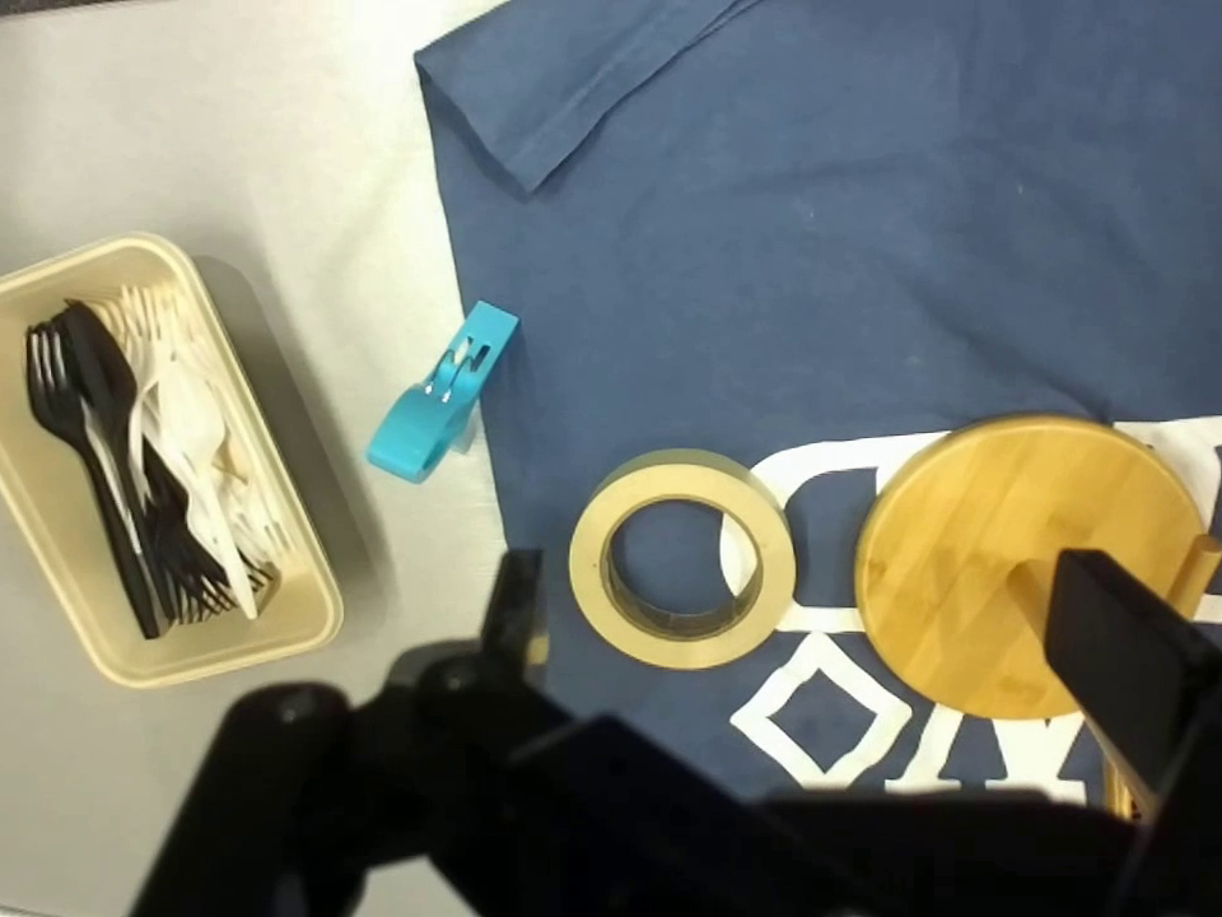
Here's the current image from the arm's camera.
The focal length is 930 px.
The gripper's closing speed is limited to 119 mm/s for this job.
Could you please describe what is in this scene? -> A blue cloth with white printing is spread over part of a pale surface, with a roll of tape, a round wooden object and a bright blue clip on or beside it. To the left is a cream container holding black and white plastic cutlery. Dark gripper parts show along the bottom of the view.
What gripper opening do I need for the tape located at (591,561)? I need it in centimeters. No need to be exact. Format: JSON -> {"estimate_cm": 11}
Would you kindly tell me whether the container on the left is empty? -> No, it isn't.
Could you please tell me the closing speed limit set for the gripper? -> 119 mm/s
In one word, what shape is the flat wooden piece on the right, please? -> Round
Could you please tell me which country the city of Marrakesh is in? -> Morocco
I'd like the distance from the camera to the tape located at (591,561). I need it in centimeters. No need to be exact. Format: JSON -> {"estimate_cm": 48}
